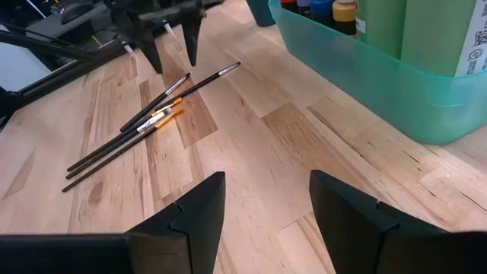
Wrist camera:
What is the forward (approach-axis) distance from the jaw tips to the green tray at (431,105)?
about 5.2 centimetres
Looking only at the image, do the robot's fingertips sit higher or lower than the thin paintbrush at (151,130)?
lower
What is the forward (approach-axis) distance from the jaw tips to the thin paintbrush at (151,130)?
about 20.4 centimetres
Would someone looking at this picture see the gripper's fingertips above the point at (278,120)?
no
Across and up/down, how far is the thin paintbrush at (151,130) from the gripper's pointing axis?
13.7 centimetres to the left; 4.8 centimetres down
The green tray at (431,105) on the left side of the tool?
no
